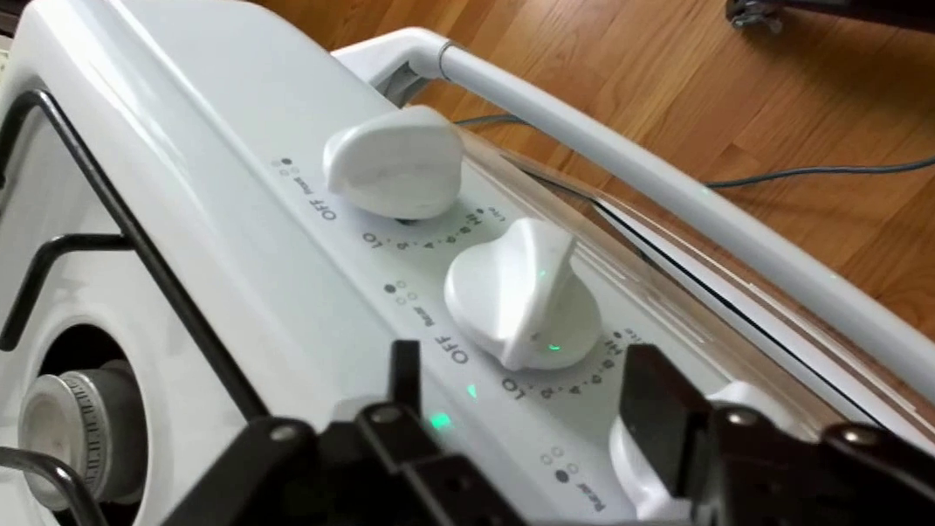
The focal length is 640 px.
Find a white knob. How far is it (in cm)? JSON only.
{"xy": [523, 307], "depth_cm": 18.5}
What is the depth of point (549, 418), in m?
0.184
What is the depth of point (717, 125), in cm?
98.9
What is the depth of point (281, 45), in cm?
30.5
